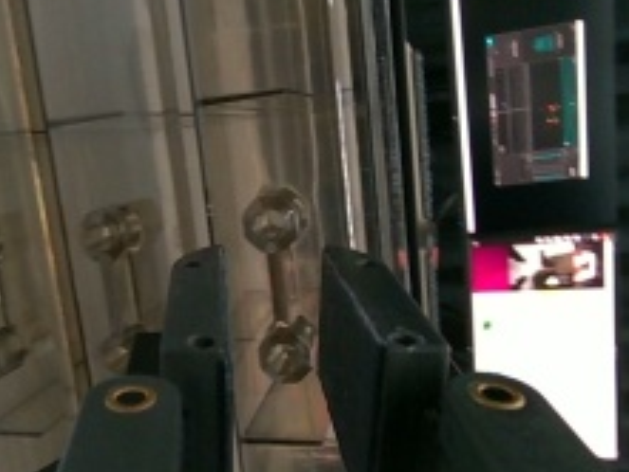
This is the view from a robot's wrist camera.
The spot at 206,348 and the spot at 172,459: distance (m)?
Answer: 0.018 m
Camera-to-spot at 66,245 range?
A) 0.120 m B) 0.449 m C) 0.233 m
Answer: A)
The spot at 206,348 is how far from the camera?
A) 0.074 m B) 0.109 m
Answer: A)
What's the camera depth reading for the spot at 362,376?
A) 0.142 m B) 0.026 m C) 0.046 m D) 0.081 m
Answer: D)
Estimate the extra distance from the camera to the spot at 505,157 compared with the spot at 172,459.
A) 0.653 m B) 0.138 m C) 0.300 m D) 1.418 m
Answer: D)
